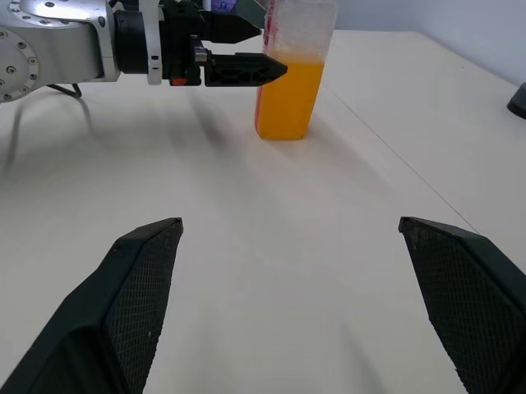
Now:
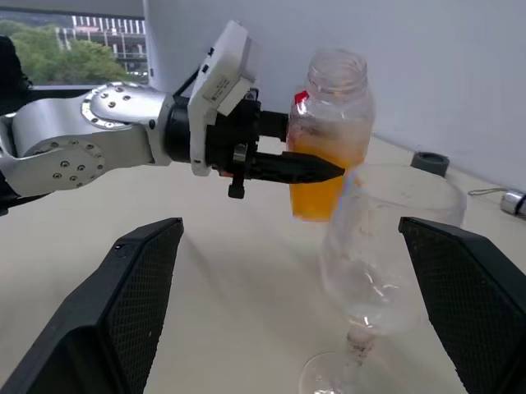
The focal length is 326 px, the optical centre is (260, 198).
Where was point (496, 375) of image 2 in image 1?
on the gripper
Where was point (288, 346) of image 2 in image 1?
[339, 294]
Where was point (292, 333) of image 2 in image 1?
[345, 279]
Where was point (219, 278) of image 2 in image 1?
[260, 196]
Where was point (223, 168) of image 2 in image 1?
moved
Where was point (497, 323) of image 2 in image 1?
on the gripper
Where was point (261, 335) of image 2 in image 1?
[306, 274]
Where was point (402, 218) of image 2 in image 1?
on the gripper
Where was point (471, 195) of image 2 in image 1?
out of view
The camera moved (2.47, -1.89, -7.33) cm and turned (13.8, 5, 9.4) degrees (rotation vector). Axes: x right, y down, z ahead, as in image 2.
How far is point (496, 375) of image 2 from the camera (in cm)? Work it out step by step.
In image 1: it moves with the camera, so can't triangulate
Depth ≈ 6.2 cm
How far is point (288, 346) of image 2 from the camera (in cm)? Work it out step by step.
In image 1: (339, 294)
Lens distortion: small
With the camera's turn undone = (339, 294) rotated by (-13.8, -5, -9.4) degrees = (338, 371)
Parallax in x = 338 − 288 = 50 px
Pixels from centre = 338 − 260 = 78 px
Depth = (focal length × move right − pixels from centre × move ahead) ÷ parallax = (326 × 2.47 − 78 × (-7.33)) ÷ 50 = (805.22 − (-571.74)) ÷ 50 = 1376.96 ÷ 50 = 27.5 cm
